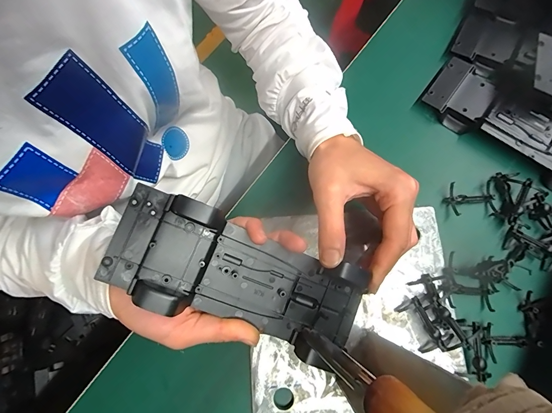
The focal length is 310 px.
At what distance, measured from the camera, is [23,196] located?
240mm

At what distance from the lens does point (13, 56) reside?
7.30 inches

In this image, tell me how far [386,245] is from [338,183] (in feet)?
0.200

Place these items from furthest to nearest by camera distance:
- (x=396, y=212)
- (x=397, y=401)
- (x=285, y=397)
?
(x=285, y=397) > (x=396, y=212) > (x=397, y=401)

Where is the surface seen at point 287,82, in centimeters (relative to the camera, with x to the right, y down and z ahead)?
(1.2, -12.9, 32.8)

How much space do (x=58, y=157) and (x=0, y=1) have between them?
0.335ft

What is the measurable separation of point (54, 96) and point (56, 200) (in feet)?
0.306

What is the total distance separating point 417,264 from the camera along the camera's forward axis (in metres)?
0.314

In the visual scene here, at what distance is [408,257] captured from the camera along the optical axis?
0.318 m

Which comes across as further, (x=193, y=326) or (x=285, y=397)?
(x=285, y=397)

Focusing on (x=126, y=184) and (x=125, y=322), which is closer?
(x=125, y=322)

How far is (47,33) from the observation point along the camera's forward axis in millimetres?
189

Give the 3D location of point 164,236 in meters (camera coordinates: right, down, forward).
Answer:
(-0.079, 0.021, 0.221)

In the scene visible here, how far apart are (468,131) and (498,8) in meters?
0.164

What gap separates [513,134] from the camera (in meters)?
0.334

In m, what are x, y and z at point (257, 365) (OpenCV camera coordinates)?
(-0.017, 0.148, 0.291)

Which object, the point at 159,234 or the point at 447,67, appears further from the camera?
the point at 447,67

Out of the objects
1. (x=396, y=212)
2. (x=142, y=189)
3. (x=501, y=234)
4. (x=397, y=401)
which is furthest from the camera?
(x=501, y=234)

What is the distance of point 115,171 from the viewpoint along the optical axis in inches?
10.93

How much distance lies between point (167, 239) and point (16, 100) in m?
0.129

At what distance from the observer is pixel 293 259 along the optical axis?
248mm

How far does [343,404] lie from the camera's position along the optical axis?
28.1 centimetres

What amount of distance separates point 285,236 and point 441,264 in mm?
178
